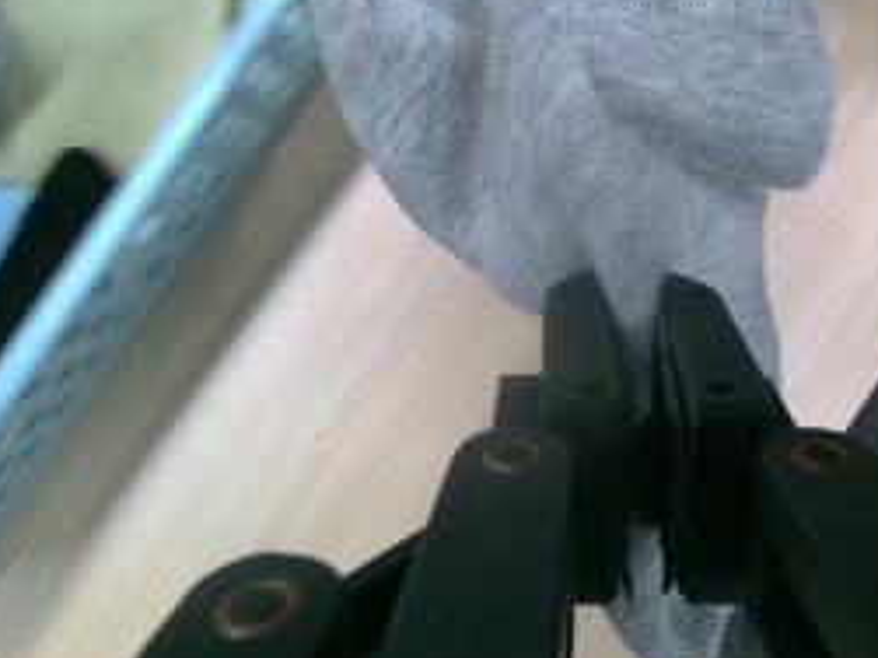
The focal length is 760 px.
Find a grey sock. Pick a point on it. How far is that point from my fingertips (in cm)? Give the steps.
Where the fingertips would meet: pixel (617, 337), depth ≈ 11.4 cm
Grey sock: pixel (582, 68), depth ≈ 9.8 cm
Ahead = object depth - fingertip depth = 9.8 - 11.4 = -1.6 cm
Right of the fingertips ≈ -0.6 cm
Down from the fingertips ≈ -3.6 cm
Distance = √(ahead² + right² + down²) = √((-1.6)² + (-0.6)² + (-3.6)²) = 4.0 cm
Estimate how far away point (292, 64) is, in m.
0.199
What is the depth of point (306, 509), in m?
0.240
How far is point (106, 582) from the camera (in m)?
0.234
